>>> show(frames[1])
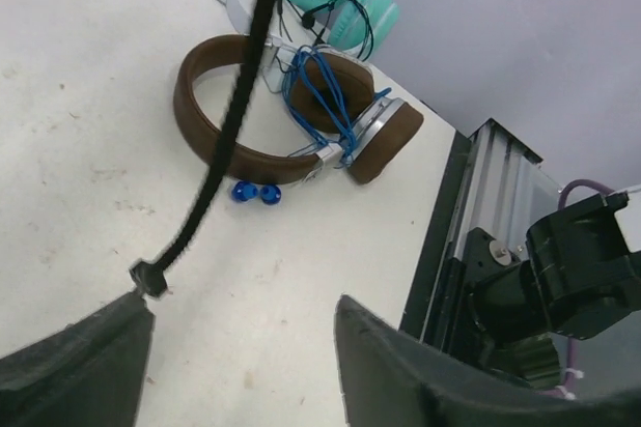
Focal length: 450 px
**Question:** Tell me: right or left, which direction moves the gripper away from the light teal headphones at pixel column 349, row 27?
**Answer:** left

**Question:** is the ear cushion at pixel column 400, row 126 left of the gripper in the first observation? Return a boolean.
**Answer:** false

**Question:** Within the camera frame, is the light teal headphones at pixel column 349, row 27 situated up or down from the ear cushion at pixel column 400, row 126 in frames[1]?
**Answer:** up

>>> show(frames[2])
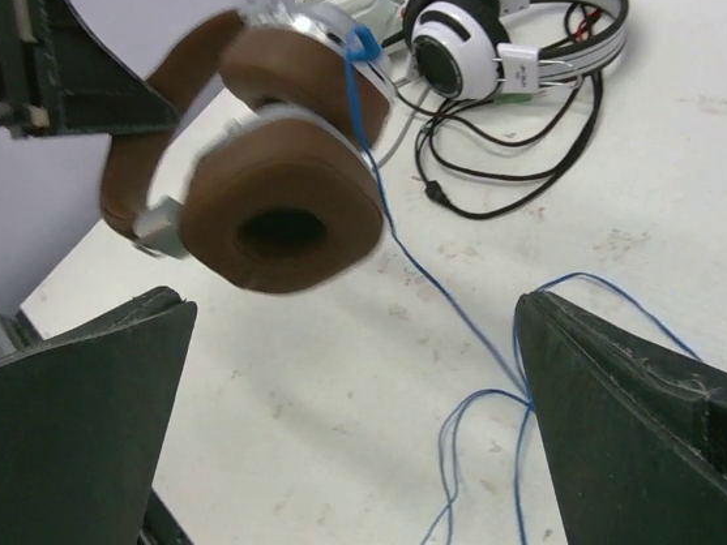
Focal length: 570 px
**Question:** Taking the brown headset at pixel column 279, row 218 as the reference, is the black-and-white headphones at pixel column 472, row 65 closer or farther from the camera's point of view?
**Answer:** farther

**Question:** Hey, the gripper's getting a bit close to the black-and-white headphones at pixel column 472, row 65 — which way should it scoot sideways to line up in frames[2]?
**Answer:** right

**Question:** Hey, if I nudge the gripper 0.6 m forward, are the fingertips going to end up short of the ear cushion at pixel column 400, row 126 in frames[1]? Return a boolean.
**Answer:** false

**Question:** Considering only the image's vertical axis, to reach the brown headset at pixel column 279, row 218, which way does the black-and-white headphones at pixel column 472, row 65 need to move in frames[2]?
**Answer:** down

